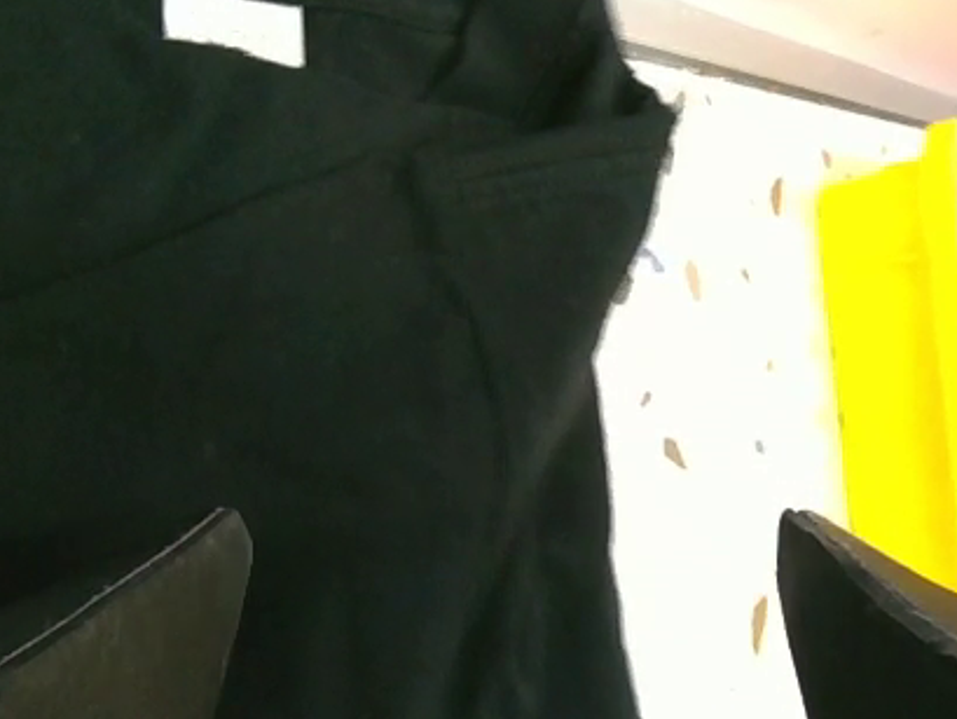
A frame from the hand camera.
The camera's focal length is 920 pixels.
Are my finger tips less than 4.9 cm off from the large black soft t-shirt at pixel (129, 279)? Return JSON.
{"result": false}
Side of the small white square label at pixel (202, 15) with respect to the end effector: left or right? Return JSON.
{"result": "left"}
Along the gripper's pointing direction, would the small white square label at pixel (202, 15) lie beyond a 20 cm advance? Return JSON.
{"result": false}
